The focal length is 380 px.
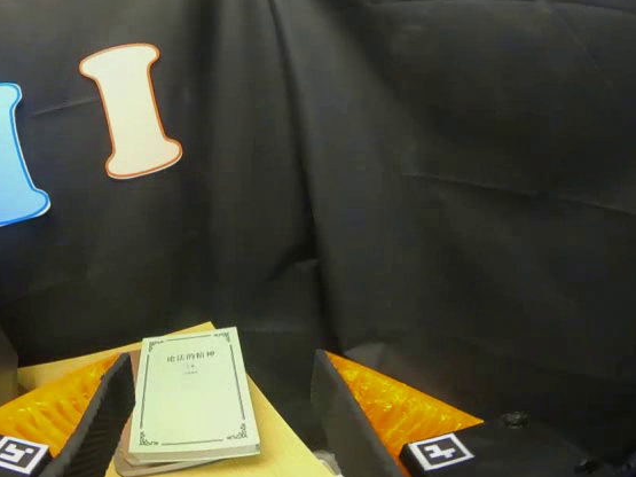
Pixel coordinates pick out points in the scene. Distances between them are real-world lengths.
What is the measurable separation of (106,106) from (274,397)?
94.9 cm

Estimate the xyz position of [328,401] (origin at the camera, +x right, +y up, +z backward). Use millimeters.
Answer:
(8, -70, -128)

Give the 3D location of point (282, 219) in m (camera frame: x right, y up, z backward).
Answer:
(-0.078, 0.047, -0.806)

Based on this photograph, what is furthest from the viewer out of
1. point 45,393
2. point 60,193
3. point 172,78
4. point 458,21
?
point 172,78

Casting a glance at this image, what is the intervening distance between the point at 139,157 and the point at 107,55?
258 mm

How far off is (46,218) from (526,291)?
91.2 cm

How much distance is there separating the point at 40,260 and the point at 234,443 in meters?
0.54

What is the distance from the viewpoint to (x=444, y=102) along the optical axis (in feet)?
1.85

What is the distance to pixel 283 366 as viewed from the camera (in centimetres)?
93.9

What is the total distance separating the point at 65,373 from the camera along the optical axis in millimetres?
569

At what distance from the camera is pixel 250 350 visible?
91.9 centimetres

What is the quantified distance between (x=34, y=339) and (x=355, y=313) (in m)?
0.71

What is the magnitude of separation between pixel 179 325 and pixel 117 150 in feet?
1.56

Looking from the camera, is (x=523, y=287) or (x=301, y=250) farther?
(x=301, y=250)

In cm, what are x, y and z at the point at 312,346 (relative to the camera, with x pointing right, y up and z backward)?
(-0.3, -31.8, -91.7)

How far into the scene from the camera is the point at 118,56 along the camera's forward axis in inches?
22.36

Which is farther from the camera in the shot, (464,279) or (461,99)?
(464,279)

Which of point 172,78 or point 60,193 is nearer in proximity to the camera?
point 60,193

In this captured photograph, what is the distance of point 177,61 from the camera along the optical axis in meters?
0.65

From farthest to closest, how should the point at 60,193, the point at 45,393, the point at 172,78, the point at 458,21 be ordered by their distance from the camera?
the point at 172,78 > the point at 60,193 > the point at 458,21 > the point at 45,393

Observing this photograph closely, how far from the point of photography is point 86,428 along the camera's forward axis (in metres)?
0.08

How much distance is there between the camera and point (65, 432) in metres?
0.07

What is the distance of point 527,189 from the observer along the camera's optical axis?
53.1 cm
